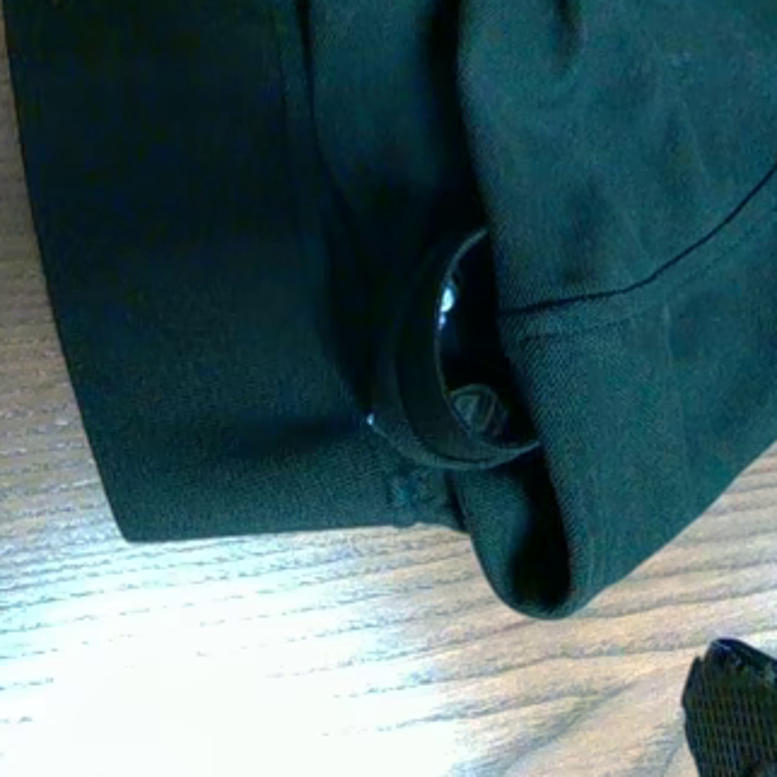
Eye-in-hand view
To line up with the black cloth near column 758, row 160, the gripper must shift right.
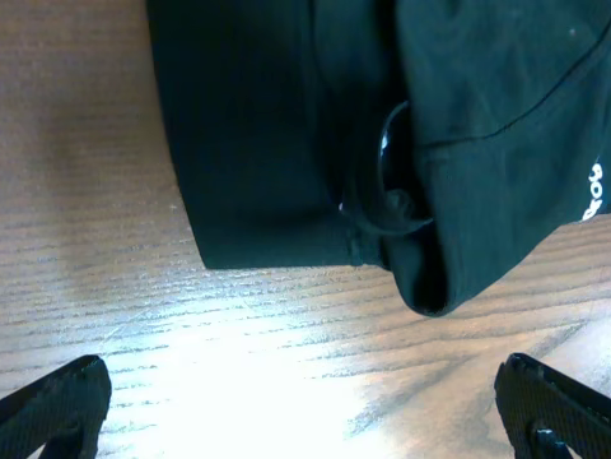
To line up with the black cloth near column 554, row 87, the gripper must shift right.
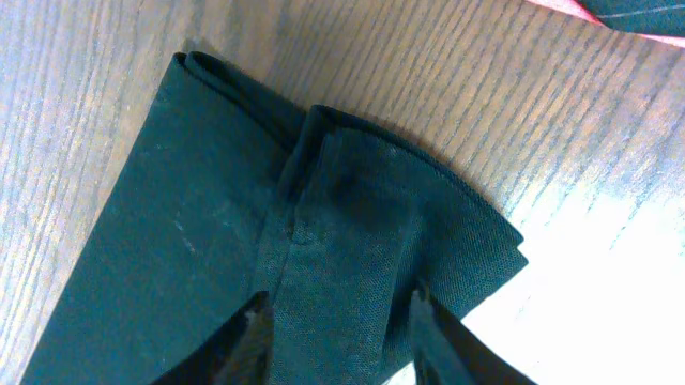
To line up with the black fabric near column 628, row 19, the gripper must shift right.
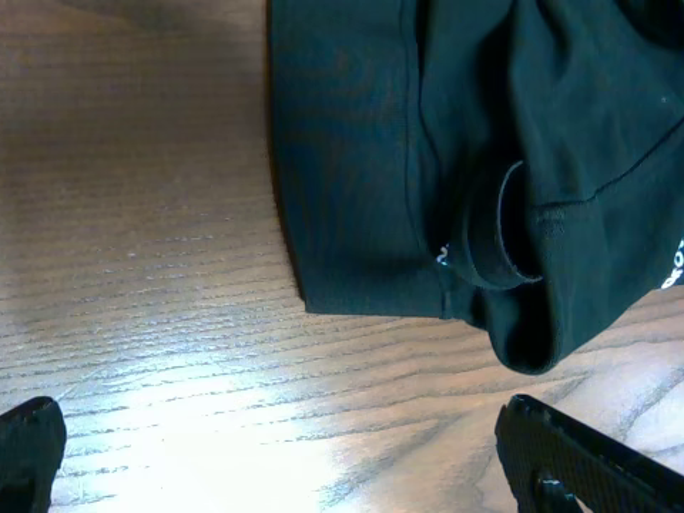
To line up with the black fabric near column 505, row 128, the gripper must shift right.
